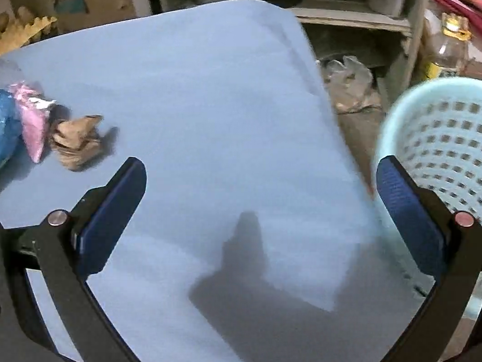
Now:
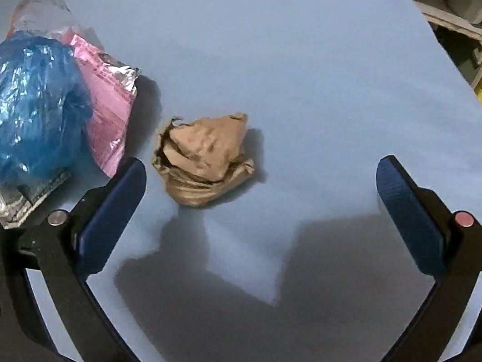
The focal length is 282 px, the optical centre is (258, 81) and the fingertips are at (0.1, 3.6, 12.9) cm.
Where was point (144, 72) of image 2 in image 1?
[63, 103]
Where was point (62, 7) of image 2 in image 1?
[15, 68]
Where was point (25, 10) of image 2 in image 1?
out of view
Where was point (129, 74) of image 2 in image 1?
[48, 103]
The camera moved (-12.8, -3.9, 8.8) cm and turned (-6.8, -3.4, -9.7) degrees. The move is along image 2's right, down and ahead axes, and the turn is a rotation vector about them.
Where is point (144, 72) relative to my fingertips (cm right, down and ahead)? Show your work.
Same point in image 1: (63, 103)
Lens distortion: too large to triangulate
Depth: about 20.8 cm
Right of the camera: about -8.9 cm
Down from the camera: about -0.7 cm
Offset = (right, down, depth) - fingertips = (-8.9, -0.7, 20.8) - (0.1, 3.6, 12.9) = (-9.0, -4.3, 7.9) cm
Is that point where the fingertips would close? no
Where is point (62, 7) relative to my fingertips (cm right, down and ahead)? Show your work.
Same point in image 1: (15, 68)
Lens distortion: too large to triangulate
Depth: about 19.9 cm
Right of the camera: about -17.4 cm
Down from the camera: about -6.6 cm
Offset = (right, down, depth) - fingertips = (-17.4, -6.6, 19.9) - (0.1, 3.6, 12.9) = (-17.5, -10.2, 7.0) cm
Is that point where the fingertips would close? no
